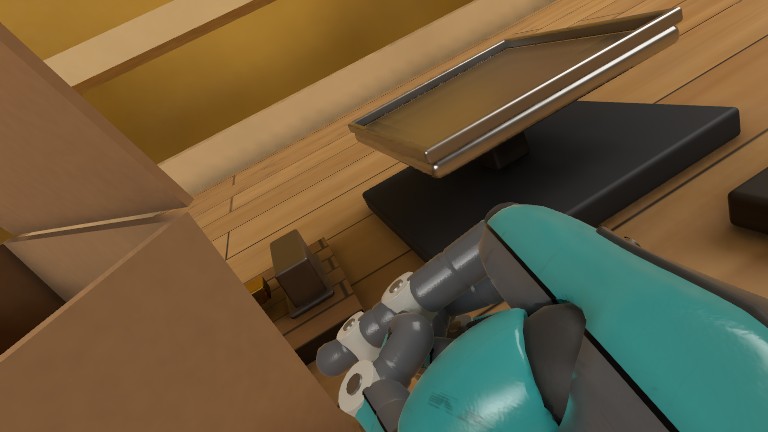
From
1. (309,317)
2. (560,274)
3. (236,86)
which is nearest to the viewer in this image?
(560,274)

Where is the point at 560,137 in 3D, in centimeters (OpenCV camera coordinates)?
(12.4, -5.5, 28.7)

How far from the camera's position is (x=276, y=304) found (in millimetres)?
272

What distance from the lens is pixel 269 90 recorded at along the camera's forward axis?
1.294 meters

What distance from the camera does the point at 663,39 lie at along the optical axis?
0.702 feet

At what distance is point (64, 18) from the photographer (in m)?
1.088

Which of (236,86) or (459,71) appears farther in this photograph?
(236,86)

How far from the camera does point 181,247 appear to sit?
11.2 cm

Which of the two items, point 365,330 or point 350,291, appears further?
point 350,291

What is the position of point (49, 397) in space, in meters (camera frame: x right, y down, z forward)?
(-0.070, 0.038, 0.086)

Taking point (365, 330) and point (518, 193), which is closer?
point (365, 330)

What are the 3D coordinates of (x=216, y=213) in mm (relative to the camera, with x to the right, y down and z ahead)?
(-253, -4, 618)

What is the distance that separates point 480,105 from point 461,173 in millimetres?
74

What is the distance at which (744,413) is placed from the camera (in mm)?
37

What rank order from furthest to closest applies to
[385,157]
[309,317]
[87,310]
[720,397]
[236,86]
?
[236,86] > [385,157] > [309,317] > [87,310] > [720,397]

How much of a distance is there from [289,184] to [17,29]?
104.9cm

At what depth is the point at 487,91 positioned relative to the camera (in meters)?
0.262

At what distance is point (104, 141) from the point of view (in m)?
0.103

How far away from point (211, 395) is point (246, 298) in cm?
2.8

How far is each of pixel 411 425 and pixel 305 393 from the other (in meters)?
0.096

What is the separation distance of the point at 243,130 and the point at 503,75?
0.678m

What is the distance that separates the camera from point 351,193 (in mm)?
433

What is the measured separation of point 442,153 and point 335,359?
0.117 metres
